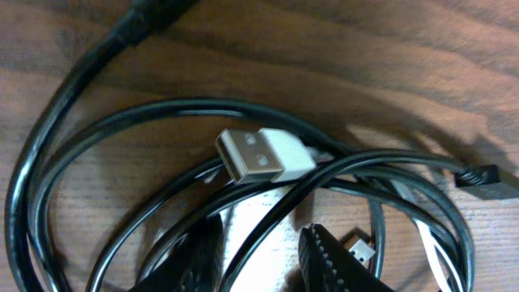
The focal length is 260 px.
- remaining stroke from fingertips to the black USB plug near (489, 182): 0.4 in
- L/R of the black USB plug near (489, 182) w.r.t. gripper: Right
